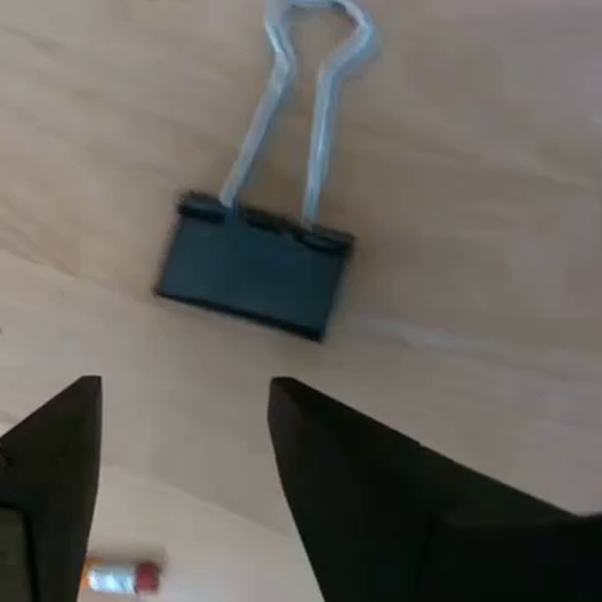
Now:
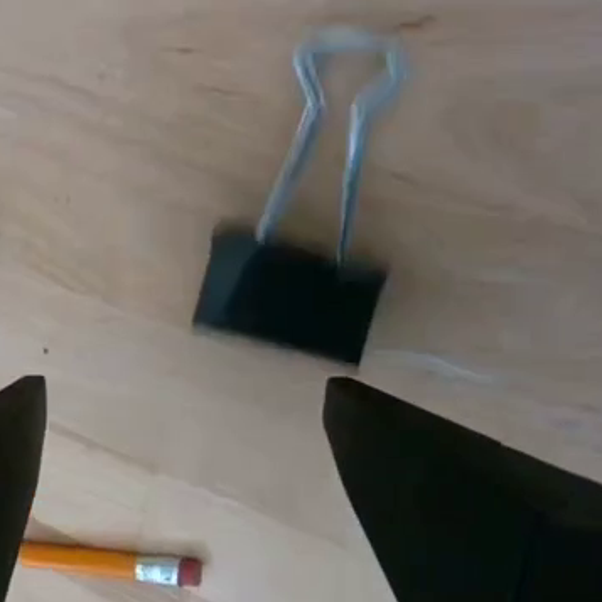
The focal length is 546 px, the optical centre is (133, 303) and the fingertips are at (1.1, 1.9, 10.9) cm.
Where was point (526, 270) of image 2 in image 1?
[491, 226]
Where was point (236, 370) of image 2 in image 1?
[197, 345]
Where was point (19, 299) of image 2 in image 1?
out of view
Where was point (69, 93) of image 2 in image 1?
[32, 45]
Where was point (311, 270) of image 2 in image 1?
[276, 239]
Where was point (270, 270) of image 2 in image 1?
[236, 239]
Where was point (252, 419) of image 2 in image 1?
[211, 401]
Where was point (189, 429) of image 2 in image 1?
[146, 414]
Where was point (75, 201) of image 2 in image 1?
[33, 161]
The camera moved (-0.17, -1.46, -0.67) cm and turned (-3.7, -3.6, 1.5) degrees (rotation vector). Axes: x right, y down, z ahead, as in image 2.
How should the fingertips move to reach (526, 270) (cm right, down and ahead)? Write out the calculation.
In image 1: (491, 226)
Lens distortion: small
With the camera's turn undone = (491, 226) rotated by (3.7, 3.6, -1.5) degrees = (544, 175)
Parallax in y = 175 - 270 = -95 px
Pixels from centre = 175 - 303 = -128 px
Depth = (focal length * move down - pixels from centre * move ahead) / parallax = (546 * (-1.46) - (-128) * (-0.67)) / (-95) = (-797.16 - 85.76) / (-95) = -882.92 / (-95) = 9.3 cm
Right of the camera = (x - centre x) * depth / focal length = (526 - 133) * 9.3 / 546 = 6.7 cm
Down from the camera = (y - centre y) * depth / focal length = (270 - 303) * 9.3 / 546 = -0.6 cm
From the fingertips = (right, down, depth) - fingertips = (6.7, -0.6, 9.3) - (1.1, 1.9, 10.9) = (5.6, -2.5, -1.6) cm
Is that point where the fingertips would close? no
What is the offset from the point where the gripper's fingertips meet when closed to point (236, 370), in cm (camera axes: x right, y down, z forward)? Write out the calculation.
In image 1: (197, 345)
Lens distortion: small
With the camera's turn undone = (197, 345) rotated by (3.7, 3.6, -1.5) degrees = (232, 308)
Parallax in y = 308 - 370 = -62 px
Pixels from centre = 308 - 303 = 5 px
Depth = (focal length * move down - pixels from centre * move ahead) / parallax = (546 * (-1.46) - 5 * (-0.67)) / (-62) = (-797.16 - (-3.35)) / (-62) = -793.81 / (-62) = 12.8 cm
Right of the camera = (x - centre x) * depth / focal length = (236 - 133) * 12.8 / 546 = 2.4 cm
Down from the camera = (y - centre y) * depth / focal length = (370 - 303) * 12.8 / 546 = 1.6 cm
From the fingertips = (right, down, depth) - fingertips = (2.4, 1.6, 12.8) - (1.1, 1.9, 10.9) = (1.3, -0.3, 1.9) cm
Is that point where the fingertips would close? no
